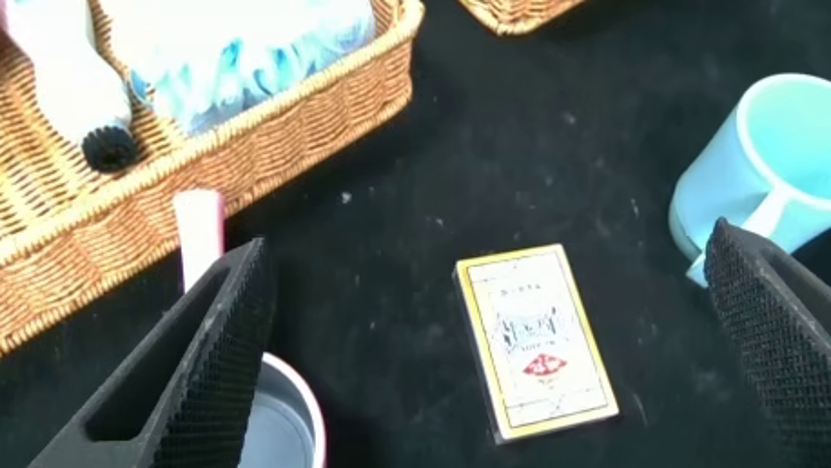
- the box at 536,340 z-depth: 30.4 cm.
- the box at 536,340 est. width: 6.2 cm.
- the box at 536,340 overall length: 9.7 cm.
